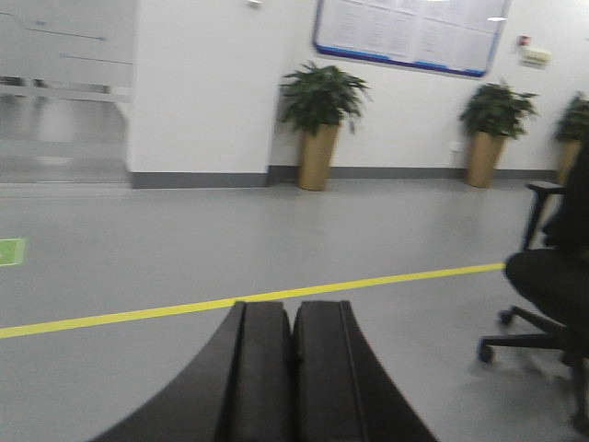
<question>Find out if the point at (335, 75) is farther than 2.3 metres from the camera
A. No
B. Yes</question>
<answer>B. Yes</answer>
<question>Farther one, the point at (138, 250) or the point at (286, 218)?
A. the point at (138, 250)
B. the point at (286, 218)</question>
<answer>B. the point at (286, 218)</answer>
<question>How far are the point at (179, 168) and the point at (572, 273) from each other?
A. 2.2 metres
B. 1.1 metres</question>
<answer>A. 2.2 metres</answer>
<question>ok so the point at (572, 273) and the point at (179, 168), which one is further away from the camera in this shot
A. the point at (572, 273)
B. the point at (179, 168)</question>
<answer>B. the point at (179, 168)</answer>
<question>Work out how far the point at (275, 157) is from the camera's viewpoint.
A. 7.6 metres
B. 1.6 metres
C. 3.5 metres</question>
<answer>C. 3.5 metres</answer>
